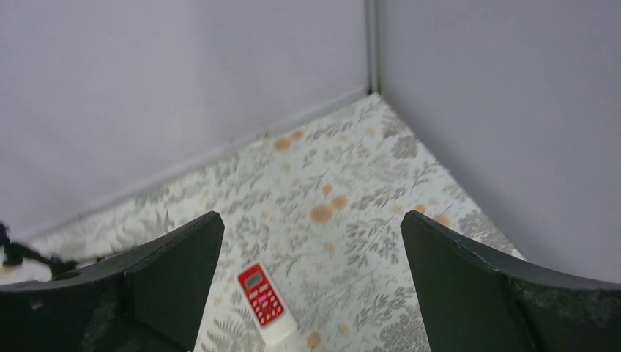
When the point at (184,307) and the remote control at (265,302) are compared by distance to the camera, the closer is the point at (184,307).
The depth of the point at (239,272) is 542 millimeters.
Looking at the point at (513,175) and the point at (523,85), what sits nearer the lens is the point at (523,85).
